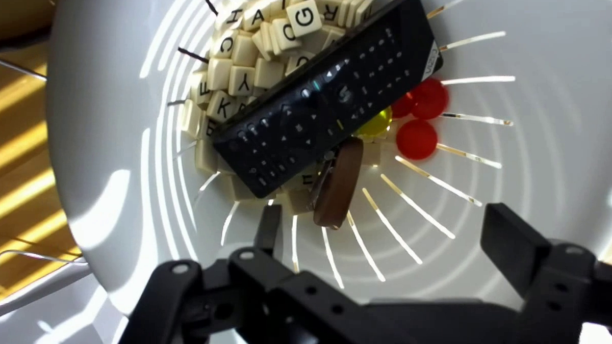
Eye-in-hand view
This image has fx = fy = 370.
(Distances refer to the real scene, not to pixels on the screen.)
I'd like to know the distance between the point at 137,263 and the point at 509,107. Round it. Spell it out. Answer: Twenty-three centimetres
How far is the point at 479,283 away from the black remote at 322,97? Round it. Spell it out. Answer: Fifteen centimetres
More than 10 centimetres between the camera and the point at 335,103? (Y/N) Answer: Y
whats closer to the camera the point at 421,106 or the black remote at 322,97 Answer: The black remote at 322,97
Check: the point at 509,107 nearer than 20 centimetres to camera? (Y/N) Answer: N
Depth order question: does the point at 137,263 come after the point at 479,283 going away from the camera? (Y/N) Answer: N
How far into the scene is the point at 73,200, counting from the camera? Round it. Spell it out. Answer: Fourteen centimetres
